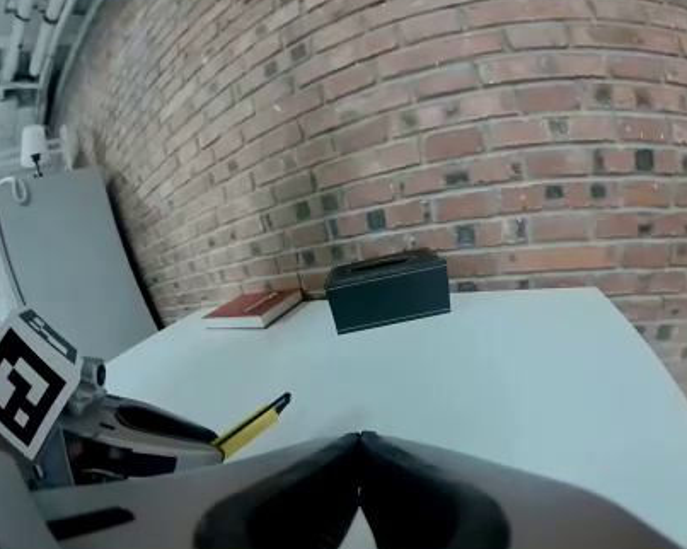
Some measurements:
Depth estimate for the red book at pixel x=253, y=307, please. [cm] 62.0 centimetres
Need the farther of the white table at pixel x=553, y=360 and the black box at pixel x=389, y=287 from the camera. the black box
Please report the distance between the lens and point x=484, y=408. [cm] 20.6 centimetres
